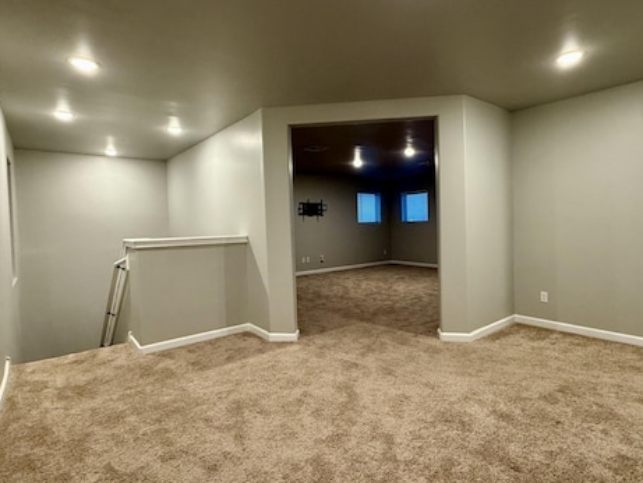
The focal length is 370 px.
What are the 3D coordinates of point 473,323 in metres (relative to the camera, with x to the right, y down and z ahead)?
(1.47, 0.78, 3.56)

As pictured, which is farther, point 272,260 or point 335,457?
point 272,260

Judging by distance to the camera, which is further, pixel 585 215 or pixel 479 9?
pixel 585 215

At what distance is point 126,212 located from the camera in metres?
6.41

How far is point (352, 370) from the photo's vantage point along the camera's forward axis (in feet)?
9.76

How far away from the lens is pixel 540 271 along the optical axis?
3825mm

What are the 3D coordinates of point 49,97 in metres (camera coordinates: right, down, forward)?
(-2.44, -1.30, 3.44)

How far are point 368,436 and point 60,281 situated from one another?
5.75 m

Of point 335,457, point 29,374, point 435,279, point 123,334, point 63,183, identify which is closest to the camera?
point 335,457

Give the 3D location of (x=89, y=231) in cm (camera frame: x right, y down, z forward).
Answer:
(-366, -18, 612)

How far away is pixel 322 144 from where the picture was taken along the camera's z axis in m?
5.72

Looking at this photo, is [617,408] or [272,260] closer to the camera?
[617,408]

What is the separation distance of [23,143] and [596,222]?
700 centimetres

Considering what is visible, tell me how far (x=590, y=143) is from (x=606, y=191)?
0.48 metres

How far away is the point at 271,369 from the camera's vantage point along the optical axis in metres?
3.07

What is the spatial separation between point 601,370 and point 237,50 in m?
3.52

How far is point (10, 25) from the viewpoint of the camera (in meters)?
2.21

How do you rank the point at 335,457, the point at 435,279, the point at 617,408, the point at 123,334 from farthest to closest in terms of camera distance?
1. the point at 435,279
2. the point at 123,334
3. the point at 617,408
4. the point at 335,457

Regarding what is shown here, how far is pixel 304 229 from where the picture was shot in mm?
8755

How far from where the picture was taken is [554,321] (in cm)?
375

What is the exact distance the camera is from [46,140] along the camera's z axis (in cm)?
511

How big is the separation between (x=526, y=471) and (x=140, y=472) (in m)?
1.82

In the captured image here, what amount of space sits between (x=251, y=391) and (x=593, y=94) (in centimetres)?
394
